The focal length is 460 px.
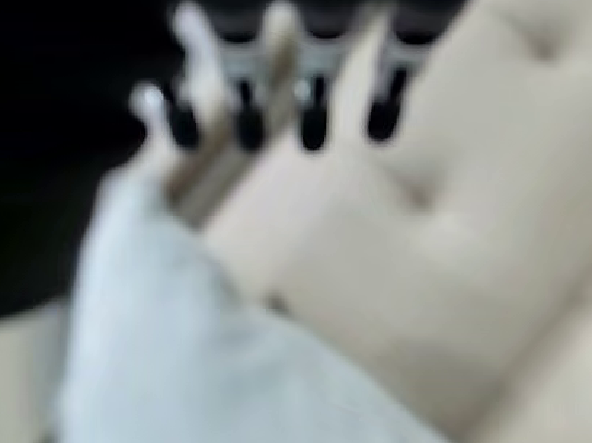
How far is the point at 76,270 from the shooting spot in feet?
0.317

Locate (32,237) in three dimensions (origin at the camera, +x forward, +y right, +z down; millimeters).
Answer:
(84, -48, 3)

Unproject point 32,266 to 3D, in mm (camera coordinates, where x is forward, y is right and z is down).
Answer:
(88, -50, 9)

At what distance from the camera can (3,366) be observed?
4.26 inches

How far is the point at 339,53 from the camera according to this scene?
12.1 centimetres

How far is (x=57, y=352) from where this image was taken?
11.4 cm

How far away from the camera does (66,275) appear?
94 millimetres

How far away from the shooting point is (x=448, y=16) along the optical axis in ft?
0.290

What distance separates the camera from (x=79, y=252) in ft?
0.308

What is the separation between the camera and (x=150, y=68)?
0.208ft

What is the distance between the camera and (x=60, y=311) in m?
0.102
